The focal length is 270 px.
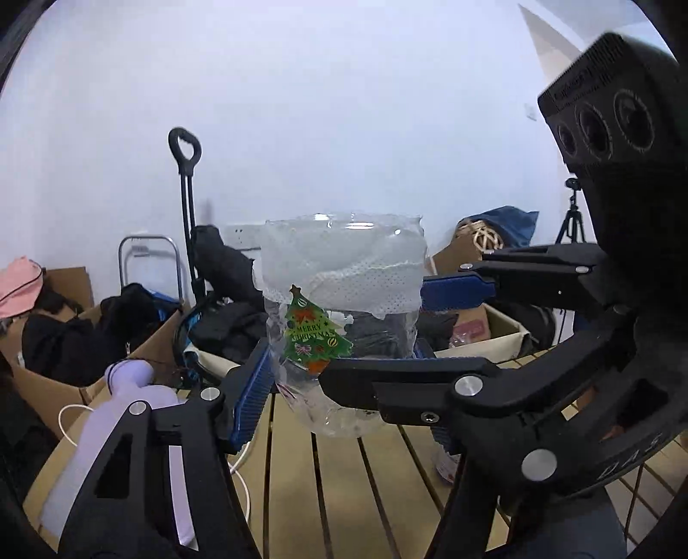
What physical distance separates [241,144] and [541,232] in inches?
55.89

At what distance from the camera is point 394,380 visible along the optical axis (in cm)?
6.9

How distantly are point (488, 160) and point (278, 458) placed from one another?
1227 millimetres

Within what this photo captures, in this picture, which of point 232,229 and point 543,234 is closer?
point 232,229

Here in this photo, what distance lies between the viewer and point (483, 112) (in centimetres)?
91.0

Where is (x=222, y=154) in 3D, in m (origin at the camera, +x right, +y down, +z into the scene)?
(-0.416, -0.420, 0.786)

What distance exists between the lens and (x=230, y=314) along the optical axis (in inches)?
20.82

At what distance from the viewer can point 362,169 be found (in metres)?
0.875

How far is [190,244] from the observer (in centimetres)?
61.2

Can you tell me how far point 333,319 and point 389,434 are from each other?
305 millimetres

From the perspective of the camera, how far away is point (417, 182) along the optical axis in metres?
0.914

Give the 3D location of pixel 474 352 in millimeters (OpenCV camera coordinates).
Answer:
(268, 157, 472)

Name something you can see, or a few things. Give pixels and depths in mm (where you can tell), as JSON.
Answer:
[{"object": "slatted tan folding table", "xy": [344, 482], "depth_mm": 229}, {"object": "green tree sticker", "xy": [316, 334], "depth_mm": 87}, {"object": "clear plastic Christmas-sticker jar", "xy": [342, 327]}]

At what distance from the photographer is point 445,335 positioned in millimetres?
467

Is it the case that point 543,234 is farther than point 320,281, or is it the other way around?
point 543,234

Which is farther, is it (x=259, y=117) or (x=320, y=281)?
(x=259, y=117)

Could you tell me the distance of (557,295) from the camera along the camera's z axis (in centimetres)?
9.3

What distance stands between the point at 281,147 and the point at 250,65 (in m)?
0.396
